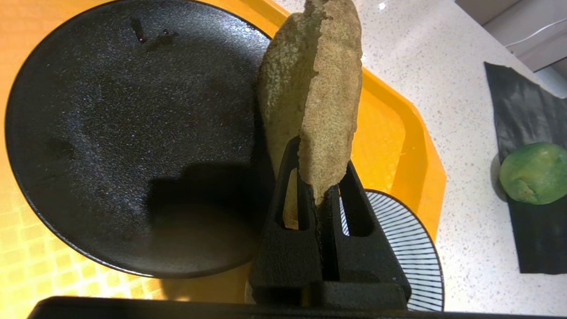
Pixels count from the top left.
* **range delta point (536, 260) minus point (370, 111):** 4.7 cm
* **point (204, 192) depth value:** 19.9 cm
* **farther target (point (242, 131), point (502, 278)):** point (502, 278)
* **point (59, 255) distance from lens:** 16.9 cm
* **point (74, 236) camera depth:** 16.1 cm
